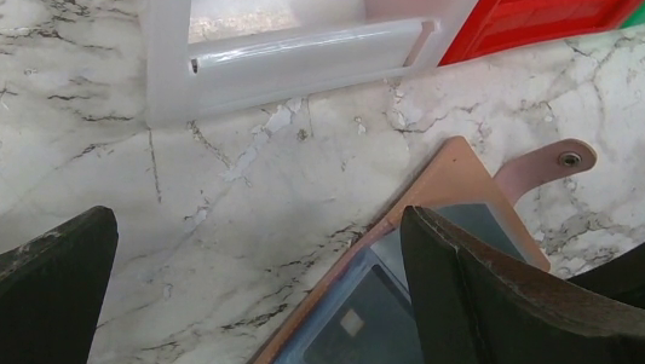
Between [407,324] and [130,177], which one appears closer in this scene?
[130,177]

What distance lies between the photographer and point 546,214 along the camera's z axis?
31.1 centimetres

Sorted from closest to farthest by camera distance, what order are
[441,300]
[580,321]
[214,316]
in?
[580,321] < [441,300] < [214,316]

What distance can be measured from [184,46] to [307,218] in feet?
0.365

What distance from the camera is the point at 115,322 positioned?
0.653 ft

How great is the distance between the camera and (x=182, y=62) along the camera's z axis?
5.80 inches

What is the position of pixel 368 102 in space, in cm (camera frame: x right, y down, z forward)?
(2.1, -3.7, 24.2)

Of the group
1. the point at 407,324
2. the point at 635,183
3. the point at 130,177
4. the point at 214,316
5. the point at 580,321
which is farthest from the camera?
the point at 635,183

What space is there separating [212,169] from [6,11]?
0.093 metres

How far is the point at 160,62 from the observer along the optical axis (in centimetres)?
14.3

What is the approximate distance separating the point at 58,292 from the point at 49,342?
0.033 ft

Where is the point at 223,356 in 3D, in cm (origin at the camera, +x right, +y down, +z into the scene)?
(-4.2, 7.4, 22.3)

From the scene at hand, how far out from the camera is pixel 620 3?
255mm

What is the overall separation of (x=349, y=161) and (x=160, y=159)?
86 mm

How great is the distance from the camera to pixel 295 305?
23.8 cm

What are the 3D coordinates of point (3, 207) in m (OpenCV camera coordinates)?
(-0.111, 0.009, 0.174)

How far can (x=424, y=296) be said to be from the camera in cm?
13.2

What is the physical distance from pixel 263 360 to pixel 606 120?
25.0 cm

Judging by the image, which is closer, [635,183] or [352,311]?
[352,311]

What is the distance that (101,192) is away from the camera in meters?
0.190

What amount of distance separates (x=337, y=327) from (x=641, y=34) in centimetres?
27.0

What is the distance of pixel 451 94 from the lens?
26.6cm

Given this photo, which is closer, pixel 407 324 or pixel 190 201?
pixel 190 201
